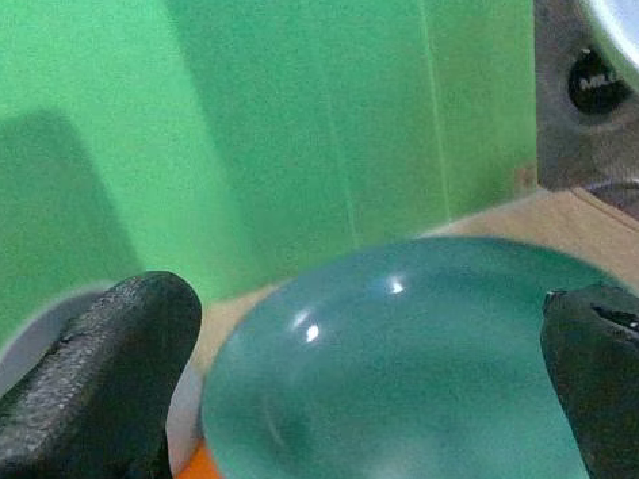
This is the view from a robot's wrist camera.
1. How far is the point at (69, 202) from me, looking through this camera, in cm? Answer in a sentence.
Relative to the camera, the point at (69, 202) sits at a depth of 37.0 centimetres.
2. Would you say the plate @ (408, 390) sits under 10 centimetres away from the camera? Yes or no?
No
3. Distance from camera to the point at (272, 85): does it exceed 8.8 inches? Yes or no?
Yes
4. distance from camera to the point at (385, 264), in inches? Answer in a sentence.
The point at (385, 264) has a depth from the camera of 13.5 inches.
